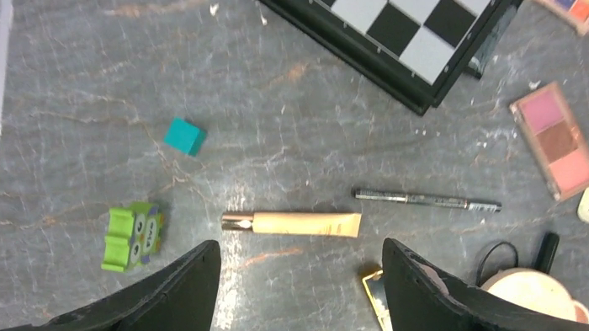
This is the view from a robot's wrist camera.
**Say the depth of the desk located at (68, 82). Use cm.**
33.5 cm.

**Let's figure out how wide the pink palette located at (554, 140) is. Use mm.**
I'd put it at 50 mm.

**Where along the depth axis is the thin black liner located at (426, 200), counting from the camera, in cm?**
I'd estimate 34.2 cm.

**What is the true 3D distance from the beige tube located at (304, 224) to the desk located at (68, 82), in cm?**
It comes to 25.5 cm.

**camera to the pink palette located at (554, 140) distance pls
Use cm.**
34.4 cm from the camera.

